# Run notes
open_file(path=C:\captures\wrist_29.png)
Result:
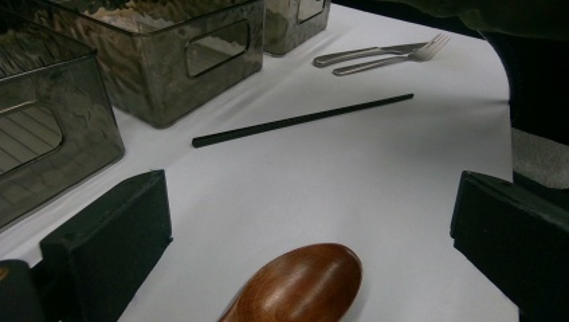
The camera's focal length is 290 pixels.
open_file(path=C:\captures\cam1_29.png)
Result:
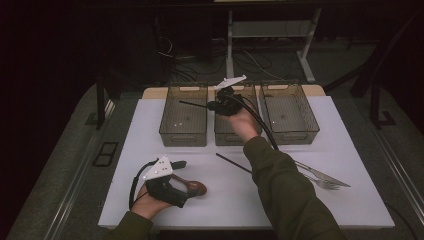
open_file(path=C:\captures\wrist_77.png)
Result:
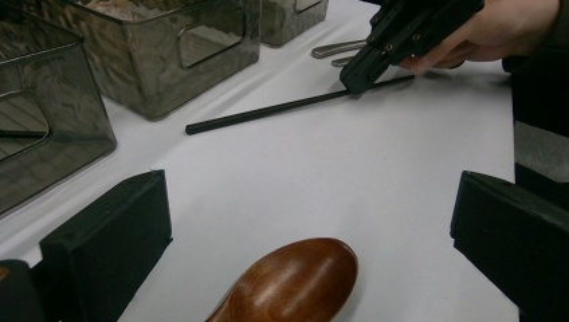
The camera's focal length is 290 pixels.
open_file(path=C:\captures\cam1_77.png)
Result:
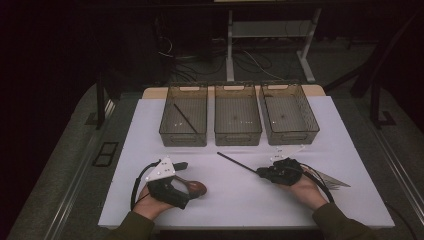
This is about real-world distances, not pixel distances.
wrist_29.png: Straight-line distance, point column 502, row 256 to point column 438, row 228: 0.141 m.
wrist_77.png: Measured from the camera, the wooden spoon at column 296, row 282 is 0.135 m away.
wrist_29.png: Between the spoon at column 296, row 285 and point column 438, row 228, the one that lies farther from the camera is point column 438, row 228.
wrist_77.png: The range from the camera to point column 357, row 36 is 0.403 m.
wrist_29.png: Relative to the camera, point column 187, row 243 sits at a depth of 0.170 m.
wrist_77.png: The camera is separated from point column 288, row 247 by 0.149 m.
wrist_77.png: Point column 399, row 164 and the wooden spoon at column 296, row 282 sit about 0.137 m from each other.
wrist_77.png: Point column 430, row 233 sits 0.185 m from the camera.
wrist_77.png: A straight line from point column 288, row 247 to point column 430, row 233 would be 0.098 m long.
